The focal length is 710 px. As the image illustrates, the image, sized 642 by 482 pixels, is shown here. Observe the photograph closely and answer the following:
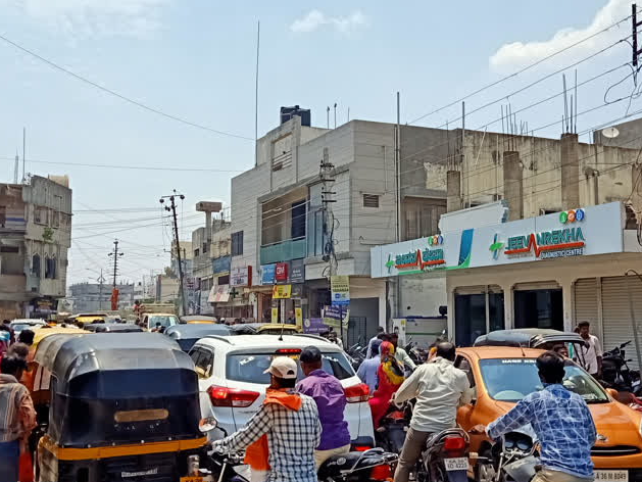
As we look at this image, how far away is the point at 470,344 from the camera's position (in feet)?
77.1

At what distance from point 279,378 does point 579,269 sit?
1582 centimetres

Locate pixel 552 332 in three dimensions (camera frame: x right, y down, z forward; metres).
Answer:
(4.21, 1.66, 12.91)

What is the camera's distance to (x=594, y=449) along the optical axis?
21.9ft

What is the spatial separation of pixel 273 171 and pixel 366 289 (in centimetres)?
1043

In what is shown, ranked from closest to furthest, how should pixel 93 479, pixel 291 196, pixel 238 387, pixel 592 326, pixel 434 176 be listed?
1. pixel 93 479
2. pixel 238 387
3. pixel 592 326
4. pixel 434 176
5. pixel 291 196

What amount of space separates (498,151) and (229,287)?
67.8 feet

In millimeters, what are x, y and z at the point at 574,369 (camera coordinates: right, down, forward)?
(2987, 1511, 8376)

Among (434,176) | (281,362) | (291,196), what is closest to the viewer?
(281,362)

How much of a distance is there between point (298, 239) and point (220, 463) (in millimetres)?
28781

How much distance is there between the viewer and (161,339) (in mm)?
6602

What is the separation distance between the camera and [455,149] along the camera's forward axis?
3078 cm

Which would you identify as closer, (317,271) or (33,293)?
(317,271)

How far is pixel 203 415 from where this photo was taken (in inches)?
304

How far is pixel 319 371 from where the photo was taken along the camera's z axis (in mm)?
5816

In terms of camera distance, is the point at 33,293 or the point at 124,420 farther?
the point at 33,293

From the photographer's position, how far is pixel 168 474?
583 cm

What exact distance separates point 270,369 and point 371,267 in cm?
2300

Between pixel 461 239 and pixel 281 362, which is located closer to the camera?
pixel 281 362

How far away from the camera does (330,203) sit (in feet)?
101

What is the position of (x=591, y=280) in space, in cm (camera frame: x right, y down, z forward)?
(718, 104, 1884)

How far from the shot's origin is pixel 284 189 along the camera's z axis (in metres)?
35.6

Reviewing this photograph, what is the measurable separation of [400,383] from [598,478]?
10.7ft
